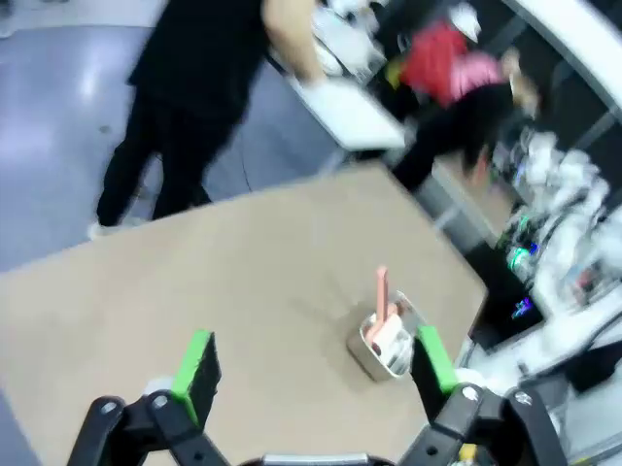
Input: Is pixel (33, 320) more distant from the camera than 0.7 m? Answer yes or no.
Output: no
